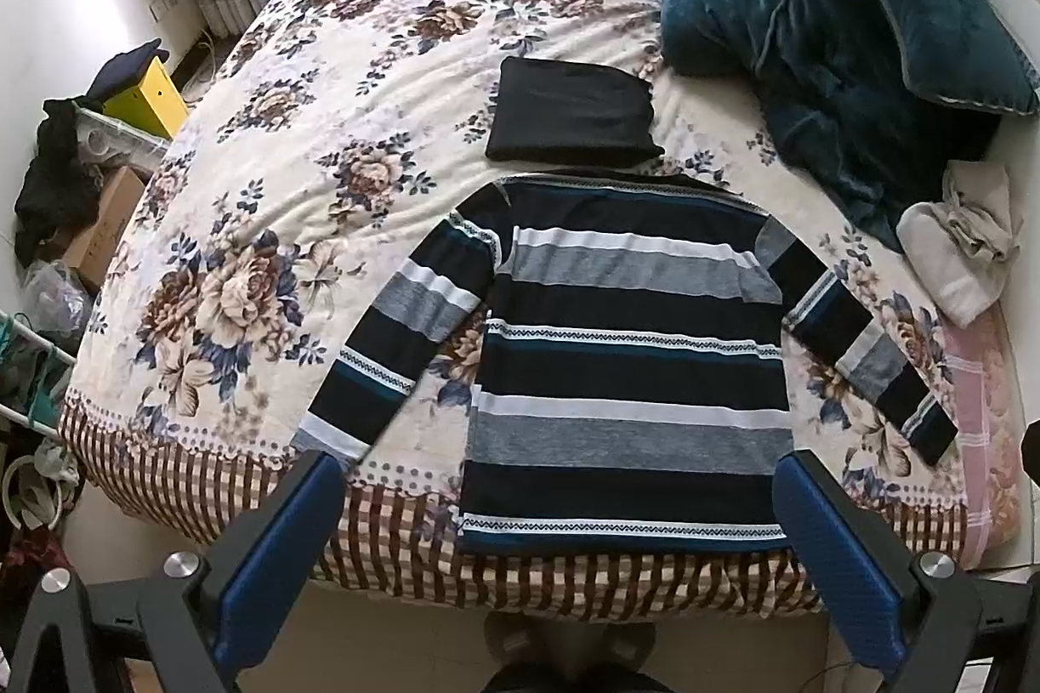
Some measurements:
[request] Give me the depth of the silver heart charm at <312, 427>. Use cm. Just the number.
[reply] not in view
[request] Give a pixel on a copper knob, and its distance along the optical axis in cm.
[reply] can't see any copper knob
[request] Does the photo show a folded black garment? (Y/N)
[reply] Y
[request] Say the depth of the striped long-sleeved sweater at <625, 361>. Use cm. Just the number.
[reply] 73.1
[request] Where in the image can you see a floral cover?
[reply] <255, 268>
